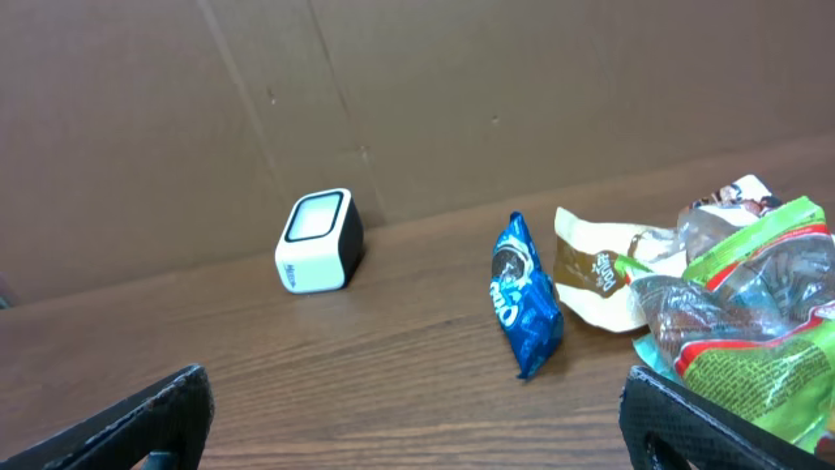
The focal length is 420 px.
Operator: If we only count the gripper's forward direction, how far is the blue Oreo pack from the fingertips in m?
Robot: The blue Oreo pack is 0.20 m ahead.
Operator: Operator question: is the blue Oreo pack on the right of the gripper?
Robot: Yes
